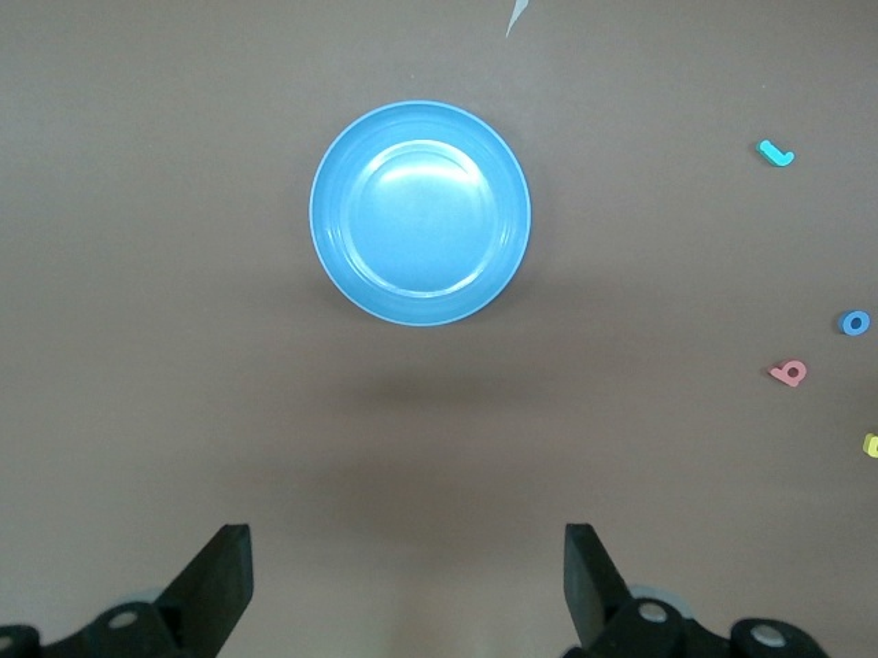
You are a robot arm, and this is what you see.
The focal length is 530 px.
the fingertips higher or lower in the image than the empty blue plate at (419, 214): Lower
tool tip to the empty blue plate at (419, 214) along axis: 341 millimetres
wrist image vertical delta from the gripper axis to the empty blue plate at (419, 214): Up: 144 millimetres
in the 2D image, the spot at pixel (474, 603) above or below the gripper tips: Below
